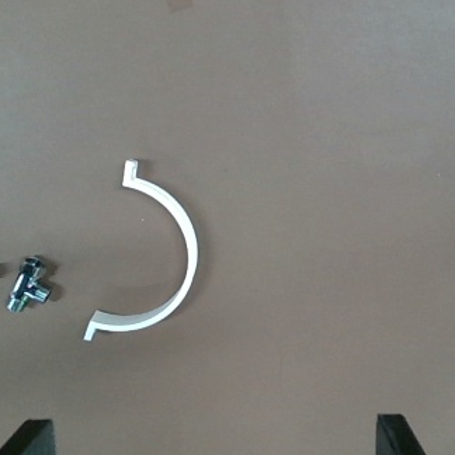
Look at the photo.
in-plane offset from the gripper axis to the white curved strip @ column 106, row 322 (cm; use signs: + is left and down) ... [+14.4, +7.6]
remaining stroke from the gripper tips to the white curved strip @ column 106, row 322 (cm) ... 39.9
